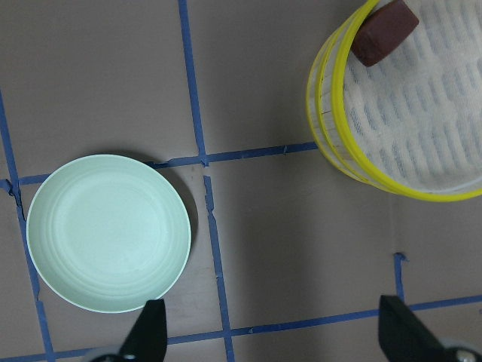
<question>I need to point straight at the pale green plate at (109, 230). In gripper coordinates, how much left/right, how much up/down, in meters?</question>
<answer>left 0.187 meters, down 0.037 meters</answer>
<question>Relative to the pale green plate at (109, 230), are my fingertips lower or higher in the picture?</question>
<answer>lower</answer>
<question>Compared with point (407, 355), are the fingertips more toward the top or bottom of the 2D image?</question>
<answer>top</answer>
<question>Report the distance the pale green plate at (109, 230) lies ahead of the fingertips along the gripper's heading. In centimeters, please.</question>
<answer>28.7 centimeters</answer>
